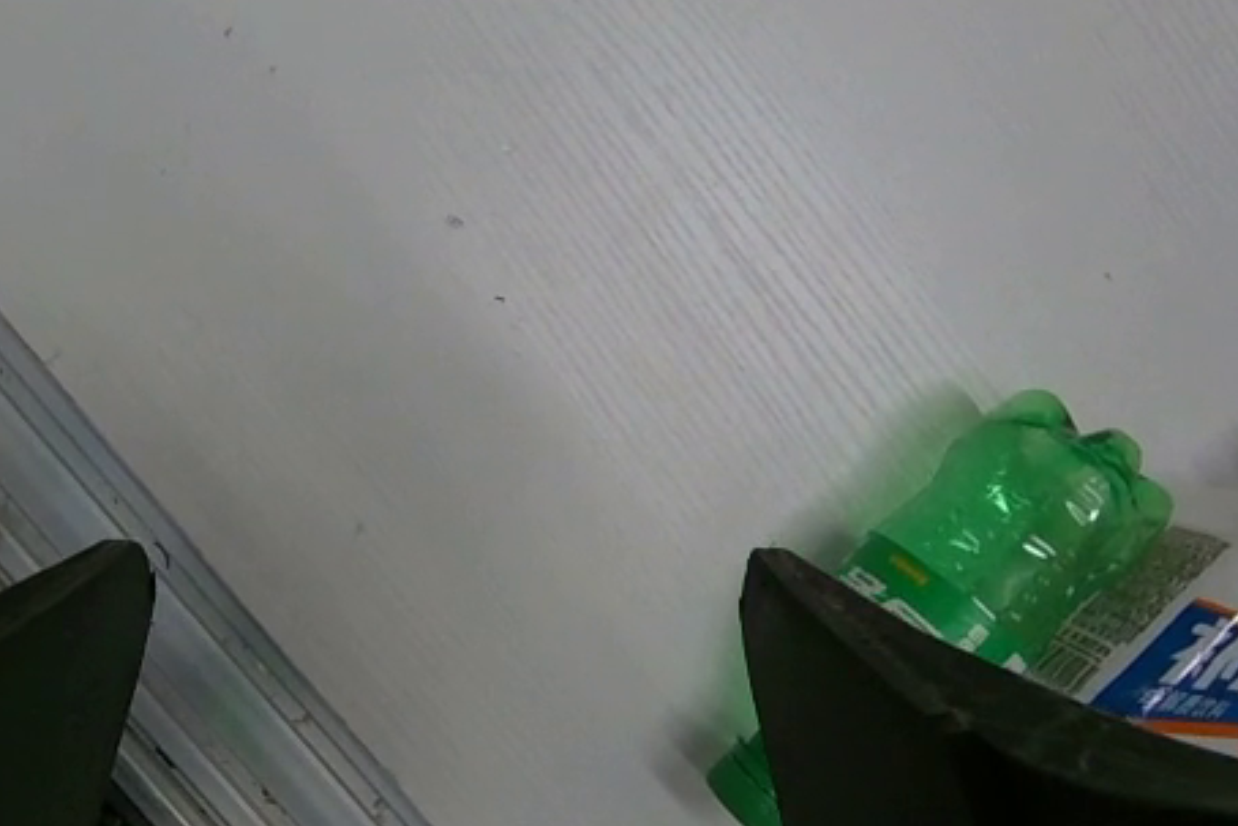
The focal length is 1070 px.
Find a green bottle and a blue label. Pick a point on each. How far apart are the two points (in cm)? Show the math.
Green bottle: at (1034, 513), depth ≈ 30.8 cm
Blue label: at (1212, 677), depth ≈ 30.0 cm
Gap across the image ≈ 6.6 cm
Depth gap = 30.8 - 30.0 = 0.8 cm
Distance = sqrt(gap across the image^2 + depth gap^2) = sqrt(6.6^2 + 0.8^2) = 6.6 cm
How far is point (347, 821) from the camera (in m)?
0.372
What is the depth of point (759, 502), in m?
0.357
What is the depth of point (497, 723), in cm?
36.1
